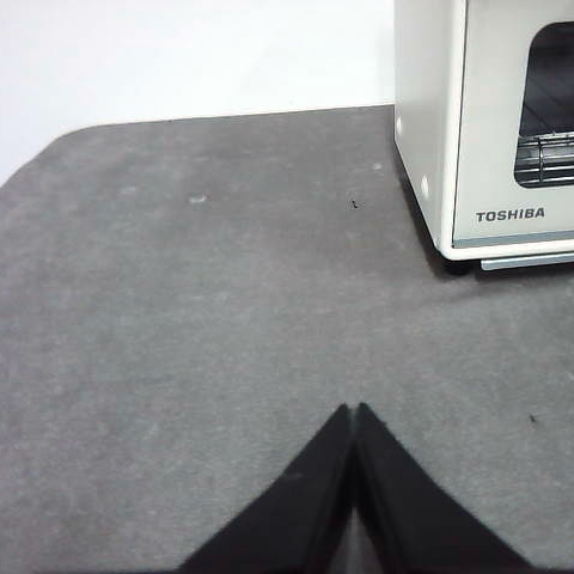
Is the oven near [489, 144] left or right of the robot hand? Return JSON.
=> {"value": "right"}
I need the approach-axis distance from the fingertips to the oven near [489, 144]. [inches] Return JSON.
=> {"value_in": 8}
